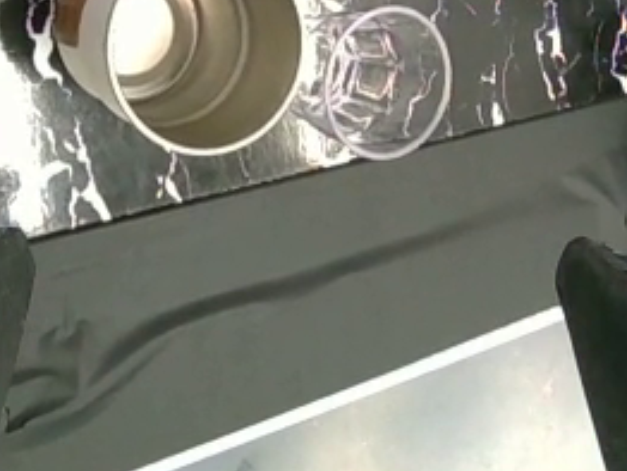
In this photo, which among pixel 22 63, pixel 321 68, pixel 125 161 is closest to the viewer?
pixel 22 63

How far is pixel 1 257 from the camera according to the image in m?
0.134

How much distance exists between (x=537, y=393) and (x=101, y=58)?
0.376 meters

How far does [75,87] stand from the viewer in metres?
0.388

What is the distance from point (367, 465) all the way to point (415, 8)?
0.248m

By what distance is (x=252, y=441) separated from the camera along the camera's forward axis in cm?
48.1

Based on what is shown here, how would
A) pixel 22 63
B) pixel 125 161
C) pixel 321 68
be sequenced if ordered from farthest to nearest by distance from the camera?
pixel 321 68
pixel 125 161
pixel 22 63

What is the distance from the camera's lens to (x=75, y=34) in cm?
34.3

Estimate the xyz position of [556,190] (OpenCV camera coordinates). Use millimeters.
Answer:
(142, -27, 549)

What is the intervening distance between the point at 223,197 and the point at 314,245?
5.8 centimetres

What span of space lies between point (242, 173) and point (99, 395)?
12.0cm

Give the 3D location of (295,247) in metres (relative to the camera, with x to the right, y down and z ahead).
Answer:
(-0.009, 0.005, 0.464)

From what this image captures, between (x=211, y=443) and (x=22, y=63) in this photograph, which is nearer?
(x=22, y=63)

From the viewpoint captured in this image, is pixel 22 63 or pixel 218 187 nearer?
pixel 22 63

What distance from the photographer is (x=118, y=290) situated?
421mm

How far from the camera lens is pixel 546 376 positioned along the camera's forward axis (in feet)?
1.921

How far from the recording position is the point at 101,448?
0.437m

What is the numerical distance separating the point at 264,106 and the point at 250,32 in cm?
3.6

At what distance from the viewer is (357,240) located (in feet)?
1.588

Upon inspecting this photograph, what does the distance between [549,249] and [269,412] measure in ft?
0.644

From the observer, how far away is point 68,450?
1.407ft

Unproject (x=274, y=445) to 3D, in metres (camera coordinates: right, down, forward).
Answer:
(-0.020, 0.106, 0.489)

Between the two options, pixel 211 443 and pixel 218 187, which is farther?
pixel 211 443
